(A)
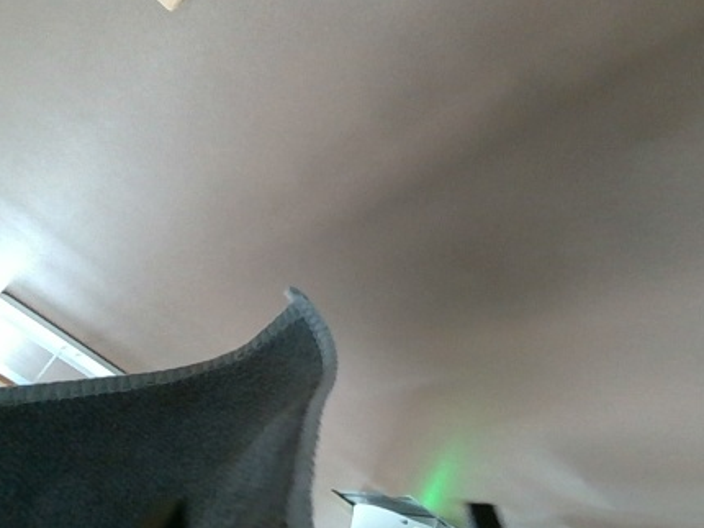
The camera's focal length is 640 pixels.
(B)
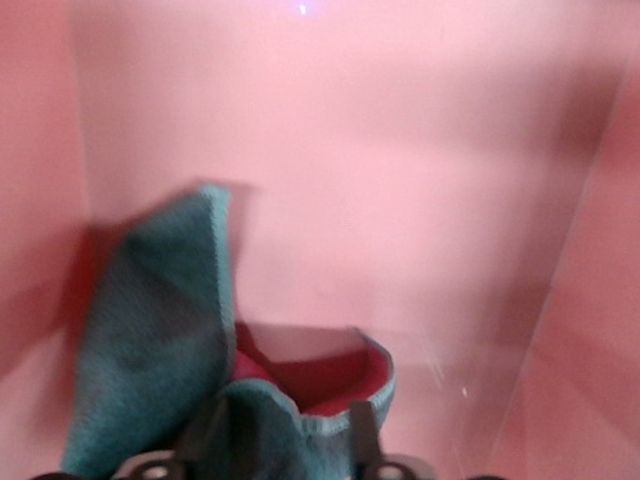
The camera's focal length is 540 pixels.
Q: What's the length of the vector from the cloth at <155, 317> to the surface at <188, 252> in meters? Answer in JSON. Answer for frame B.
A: {"estimate_m": 0.032}
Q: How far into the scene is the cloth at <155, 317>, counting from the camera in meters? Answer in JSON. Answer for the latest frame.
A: {"estimate_m": 0.215}
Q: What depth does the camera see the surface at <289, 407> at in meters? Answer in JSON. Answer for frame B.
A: {"estimate_m": 0.176}
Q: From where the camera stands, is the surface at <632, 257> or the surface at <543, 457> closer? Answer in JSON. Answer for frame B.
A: {"estimate": "surface at <632, 257>"}
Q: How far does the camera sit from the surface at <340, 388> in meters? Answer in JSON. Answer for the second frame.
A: {"estimate_m": 0.284}
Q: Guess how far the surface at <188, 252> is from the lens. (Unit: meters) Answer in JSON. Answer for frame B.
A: {"estimate_m": 0.231}
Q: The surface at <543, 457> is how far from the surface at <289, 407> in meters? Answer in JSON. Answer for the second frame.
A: {"estimate_m": 0.148}
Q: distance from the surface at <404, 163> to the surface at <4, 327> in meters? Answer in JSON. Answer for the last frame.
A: {"estimate_m": 0.165}
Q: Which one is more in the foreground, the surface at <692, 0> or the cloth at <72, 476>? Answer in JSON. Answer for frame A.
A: {"estimate": "cloth at <72, 476>"}
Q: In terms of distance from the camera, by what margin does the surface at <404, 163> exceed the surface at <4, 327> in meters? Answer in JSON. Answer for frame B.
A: {"estimate_m": 0.042}
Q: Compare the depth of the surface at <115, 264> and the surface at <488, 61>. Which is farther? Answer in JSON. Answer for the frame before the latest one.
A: {"estimate": "surface at <115, 264>"}
